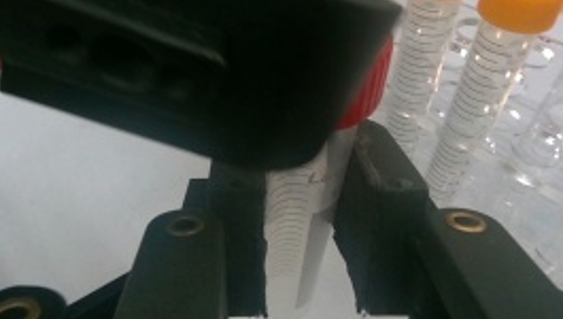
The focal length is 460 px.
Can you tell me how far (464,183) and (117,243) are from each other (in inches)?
5.97

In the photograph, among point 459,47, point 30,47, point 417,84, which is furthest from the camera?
point 459,47

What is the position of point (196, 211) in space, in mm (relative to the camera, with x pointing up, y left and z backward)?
(-9, 15, -82)

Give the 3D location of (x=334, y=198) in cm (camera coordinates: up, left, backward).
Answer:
(-0.9, -1.1, -10.1)

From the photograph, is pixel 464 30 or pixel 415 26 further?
pixel 464 30

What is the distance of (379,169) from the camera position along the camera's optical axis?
89mm

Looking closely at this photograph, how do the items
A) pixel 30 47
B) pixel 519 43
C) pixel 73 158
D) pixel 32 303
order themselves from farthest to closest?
pixel 73 158, pixel 519 43, pixel 32 303, pixel 30 47

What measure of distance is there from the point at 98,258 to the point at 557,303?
0.613 feet

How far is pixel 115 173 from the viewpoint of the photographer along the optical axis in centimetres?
23.7

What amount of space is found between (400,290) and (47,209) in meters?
0.190

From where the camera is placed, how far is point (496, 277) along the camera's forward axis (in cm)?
6.8

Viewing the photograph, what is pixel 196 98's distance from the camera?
48 mm

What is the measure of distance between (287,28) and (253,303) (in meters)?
0.062

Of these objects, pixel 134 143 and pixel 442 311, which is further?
pixel 134 143

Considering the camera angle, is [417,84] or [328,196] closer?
[328,196]

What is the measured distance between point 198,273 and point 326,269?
14.2 cm

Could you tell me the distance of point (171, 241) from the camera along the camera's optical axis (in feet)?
0.246

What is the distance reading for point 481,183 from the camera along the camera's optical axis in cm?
17.1

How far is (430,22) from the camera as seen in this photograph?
5.83 inches

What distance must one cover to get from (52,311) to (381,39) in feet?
0.182

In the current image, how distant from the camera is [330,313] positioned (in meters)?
0.190

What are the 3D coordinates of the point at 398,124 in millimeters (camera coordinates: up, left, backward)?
(14, -45, -180)

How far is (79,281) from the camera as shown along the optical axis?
197 mm
